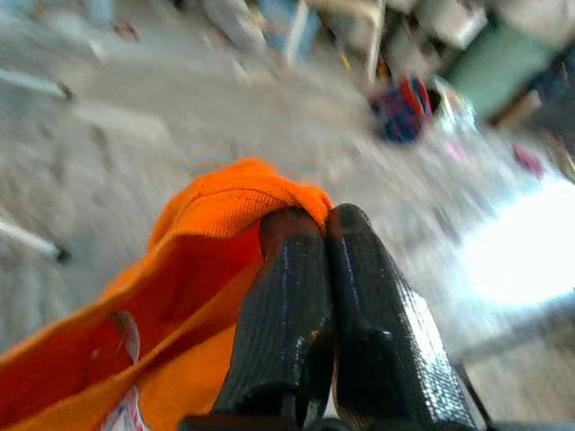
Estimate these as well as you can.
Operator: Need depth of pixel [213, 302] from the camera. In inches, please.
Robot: Approx. 4.2 inches.
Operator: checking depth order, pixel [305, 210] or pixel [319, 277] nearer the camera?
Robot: Pixel [319, 277].
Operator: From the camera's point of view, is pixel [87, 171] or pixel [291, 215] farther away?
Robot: Pixel [87, 171].
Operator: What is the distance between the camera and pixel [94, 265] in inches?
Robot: Approx. 31.6 inches.
